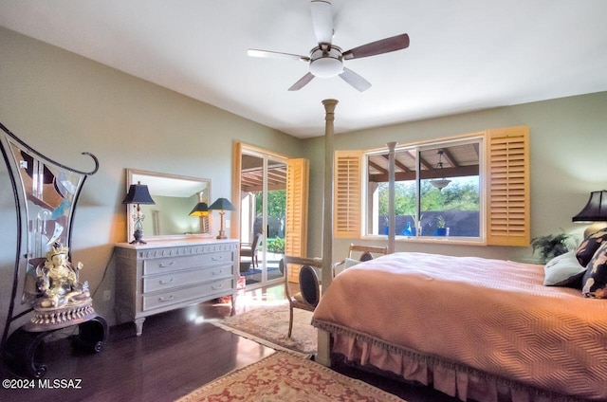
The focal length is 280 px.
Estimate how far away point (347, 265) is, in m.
3.310
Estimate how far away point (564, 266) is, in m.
1.930
